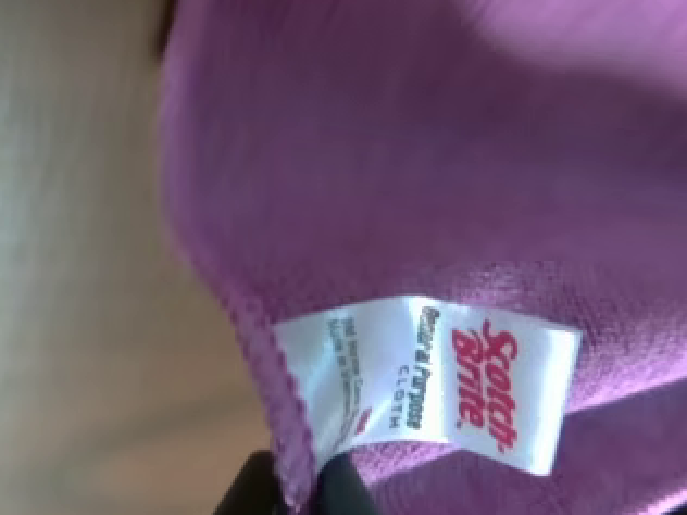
farther object (the surface at (544, 124) | the surface at (196, 207)): surface at (544, 124)
farther object (the surface at (183, 446) | the surface at (155, 51)): surface at (183, 446)
the surface at (155, 159) depth estimate (centimetres): 12.4
spatial distance the surface at (196, 207) to the surface at (327, 20) (centimetres): 4.2
measured depth of the surface at (303, 27) (centimetres): 11.9
camera-to-surface at (327, 20) distance (centimetres): 12.0
